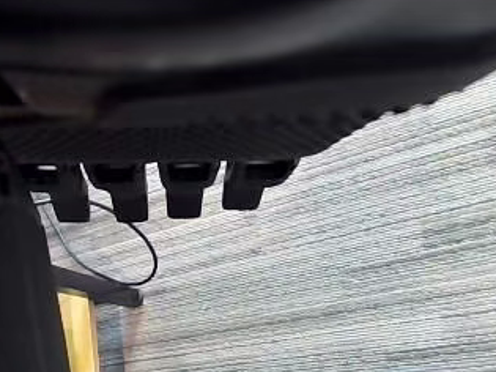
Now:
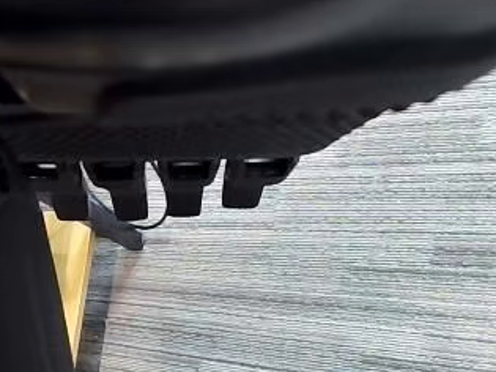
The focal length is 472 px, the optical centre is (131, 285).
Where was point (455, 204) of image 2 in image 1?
[430, 185]
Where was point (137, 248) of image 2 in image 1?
[137, 304]
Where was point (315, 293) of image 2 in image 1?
[321, 304]
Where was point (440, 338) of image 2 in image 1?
[456, 317]
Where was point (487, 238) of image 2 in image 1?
[471, 209]
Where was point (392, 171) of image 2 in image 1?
[359, 170]
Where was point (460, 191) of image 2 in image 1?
[430, 172]
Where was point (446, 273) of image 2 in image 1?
[442, 253]
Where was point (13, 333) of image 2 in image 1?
on the gripper
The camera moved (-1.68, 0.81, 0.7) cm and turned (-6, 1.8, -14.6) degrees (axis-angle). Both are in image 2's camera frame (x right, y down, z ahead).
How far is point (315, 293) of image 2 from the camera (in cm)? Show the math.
In image 1: (321, 304)
Lens distortion: small
With the camera's turn undone = (321, 304) rotated by (6, -1.8, 14.6) degrees = (299, 300)
Disparity in x = 299 − 315 = -16 px
Pixels from centre = 299 − 131 = 168 px
Depth = (focal length × move right − pixels from centre × move ahead) / disparity = (472 × (-1.68) − 168 × 0.7) / (-16) = (-792.96 − 117.6) / (-16) = -910.56 / (-16) = 56.9 cm
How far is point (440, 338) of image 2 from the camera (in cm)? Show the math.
In image 1: (456, 317)
Lens distortion: small
With the camera's turn undone = (456, 317) rotated by (6, -1.8, 14.6) degrees = (420, 344)
Disparity in x = 420 − 440 = -20 px
Pixels from centre = 420 − 131 = 289 px
Depth = (focal length × move right − pixels from centre × move ahead) / disparity = (472 × (-1.68) − 289 × 0.7) / (-20) = (-792.96 − 202.3) / (-20) = -995.26 / (-20) = 49.8 cm
